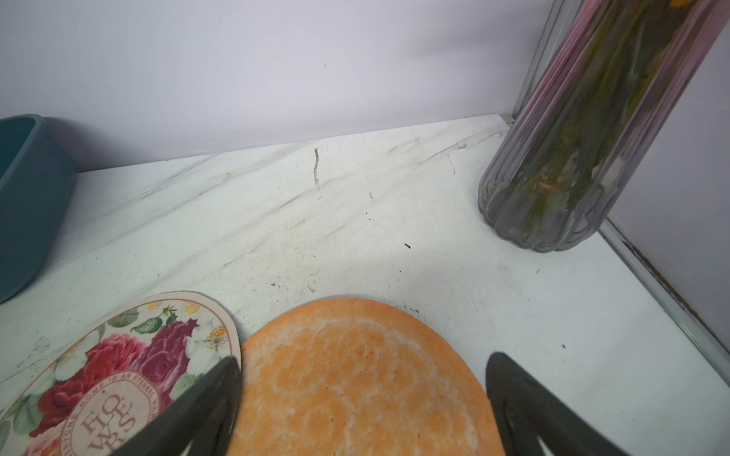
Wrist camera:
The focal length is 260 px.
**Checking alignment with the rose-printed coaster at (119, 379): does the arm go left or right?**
left

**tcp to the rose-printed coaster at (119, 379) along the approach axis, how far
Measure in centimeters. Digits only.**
6.5

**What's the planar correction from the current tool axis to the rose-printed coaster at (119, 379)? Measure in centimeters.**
left: 19.1, down: 10.4

